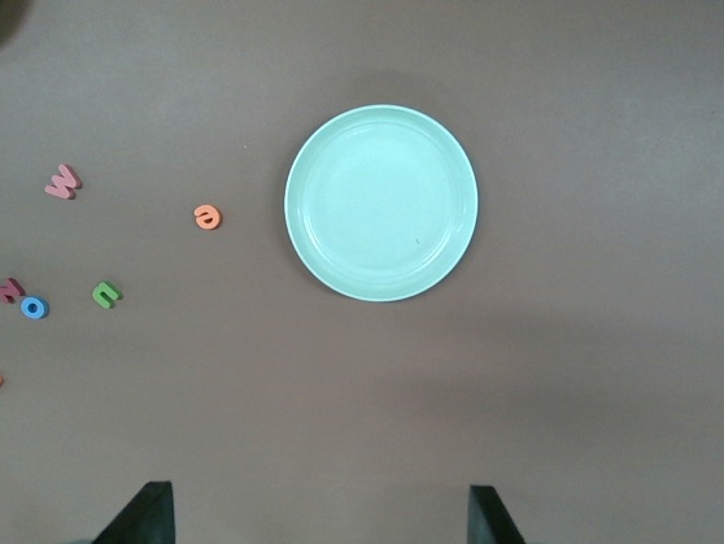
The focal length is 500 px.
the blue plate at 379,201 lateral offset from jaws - Right: 3.6 cm
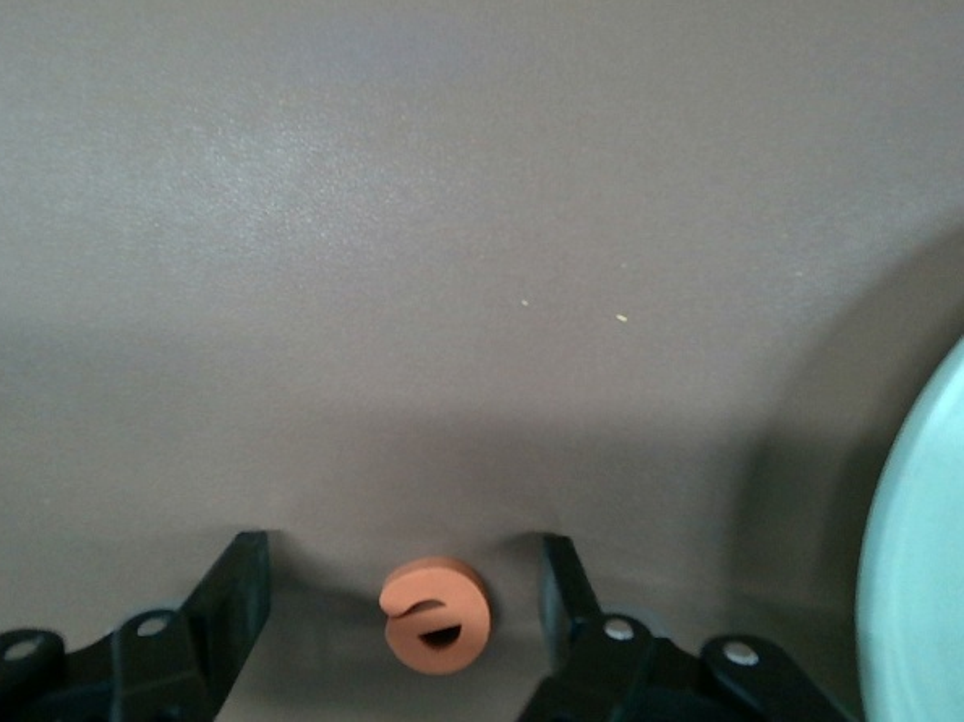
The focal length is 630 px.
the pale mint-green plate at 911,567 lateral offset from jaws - Right: 11.1 cm
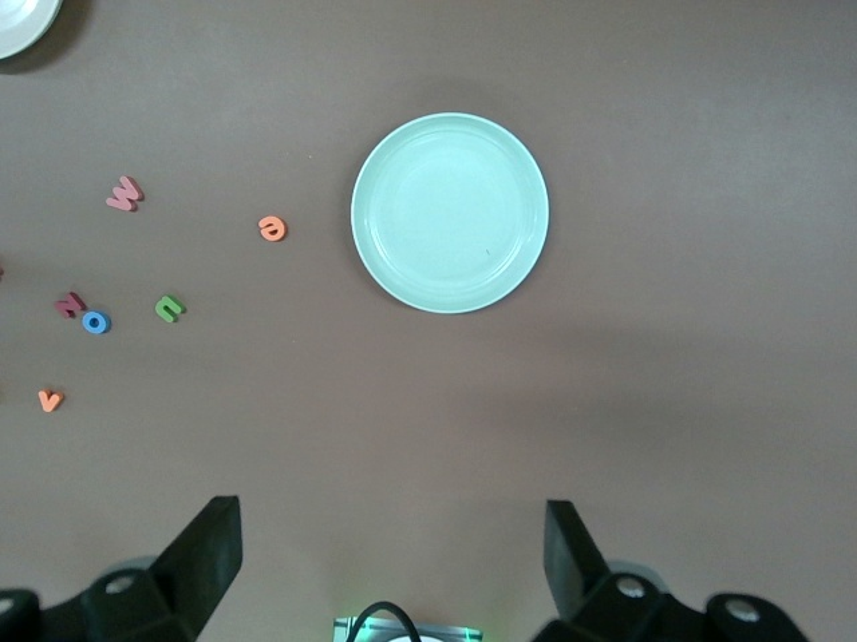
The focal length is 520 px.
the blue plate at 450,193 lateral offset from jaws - Right: 3.4 cm
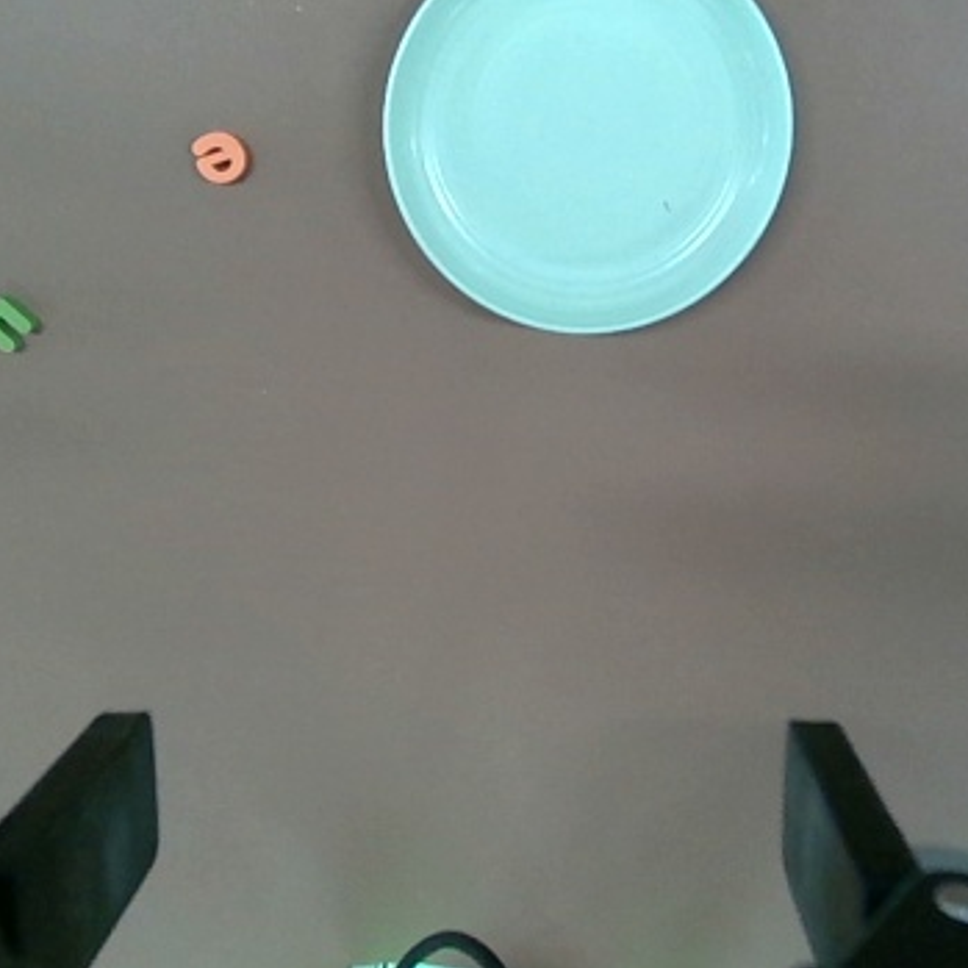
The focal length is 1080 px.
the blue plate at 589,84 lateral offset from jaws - Right: 3.4 cm
